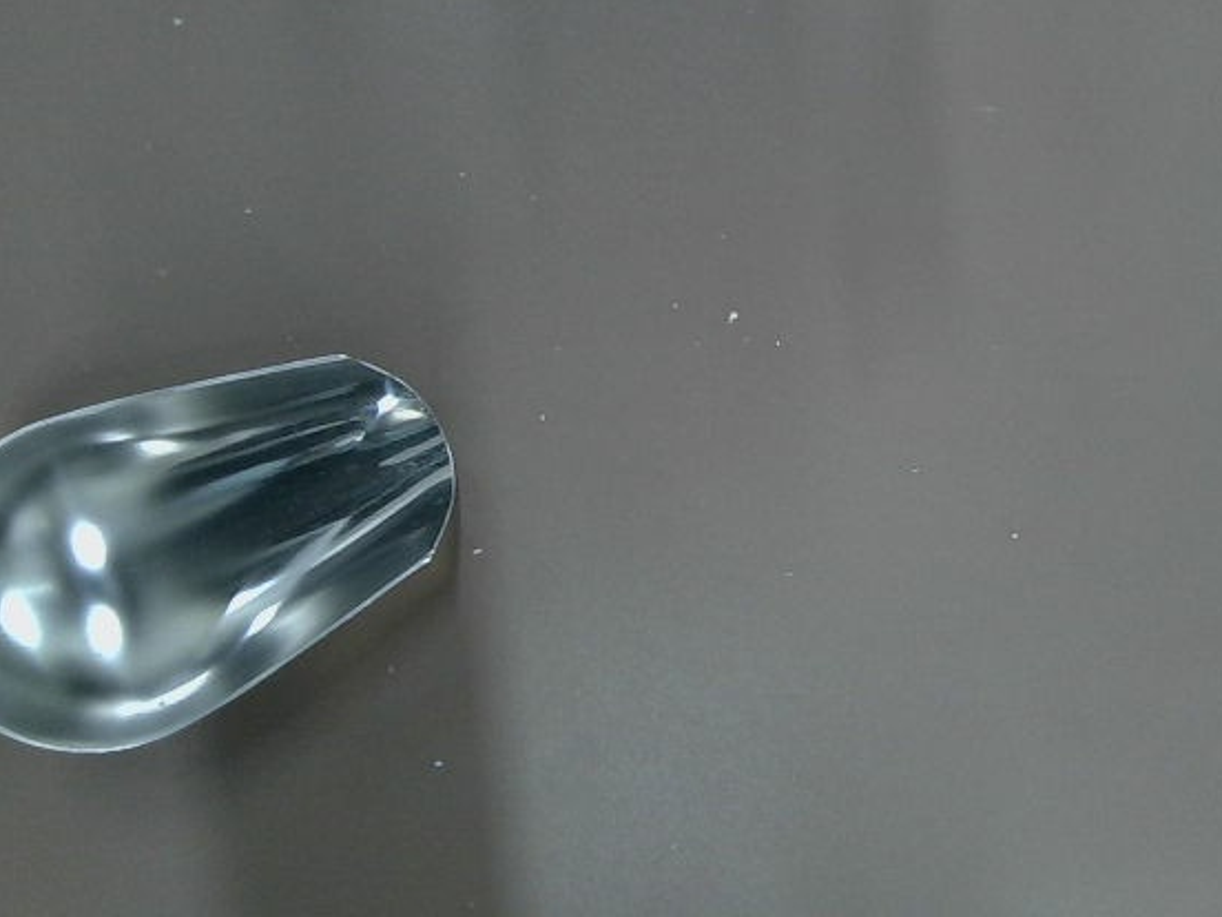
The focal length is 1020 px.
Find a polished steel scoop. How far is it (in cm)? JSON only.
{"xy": [189, 530], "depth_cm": 31.9}
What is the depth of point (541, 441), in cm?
34.2
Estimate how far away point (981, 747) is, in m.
0.353
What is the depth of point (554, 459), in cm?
34.3
